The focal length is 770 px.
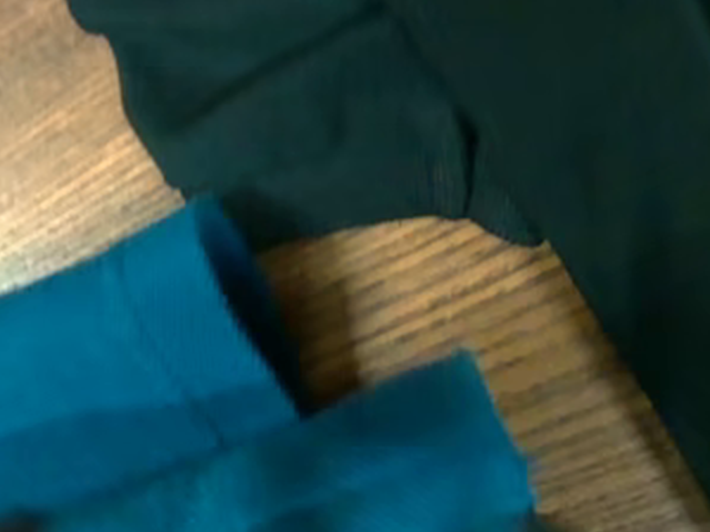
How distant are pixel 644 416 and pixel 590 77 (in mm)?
57

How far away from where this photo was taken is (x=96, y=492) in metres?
0.142

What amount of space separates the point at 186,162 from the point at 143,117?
0.043 ft

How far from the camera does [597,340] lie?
136 millimetres

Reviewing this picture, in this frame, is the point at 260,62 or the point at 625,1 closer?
the point at 625,1

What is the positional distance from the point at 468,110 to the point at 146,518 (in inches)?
3.46

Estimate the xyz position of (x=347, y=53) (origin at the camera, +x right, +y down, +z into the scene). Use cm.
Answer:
(-0.1, -3.7, 13.3)

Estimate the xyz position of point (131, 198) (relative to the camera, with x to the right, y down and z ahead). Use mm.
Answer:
(-47, -14, 158)

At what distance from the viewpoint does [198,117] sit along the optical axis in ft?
0.467

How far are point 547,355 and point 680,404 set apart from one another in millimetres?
23

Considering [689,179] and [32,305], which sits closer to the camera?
[689,179]

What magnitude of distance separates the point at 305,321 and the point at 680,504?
0.072m

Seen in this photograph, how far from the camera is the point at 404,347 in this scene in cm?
14.4

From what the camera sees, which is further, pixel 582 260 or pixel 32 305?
pixel 32 305

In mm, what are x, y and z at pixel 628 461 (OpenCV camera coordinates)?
(46, 33, 135)

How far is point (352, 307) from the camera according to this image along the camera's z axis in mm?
146

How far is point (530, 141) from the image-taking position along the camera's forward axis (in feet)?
0.401

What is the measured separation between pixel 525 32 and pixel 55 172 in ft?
0.330

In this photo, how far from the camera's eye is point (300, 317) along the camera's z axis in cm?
14.8

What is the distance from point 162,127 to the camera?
14.3cm

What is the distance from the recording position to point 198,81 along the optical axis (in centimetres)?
14.6
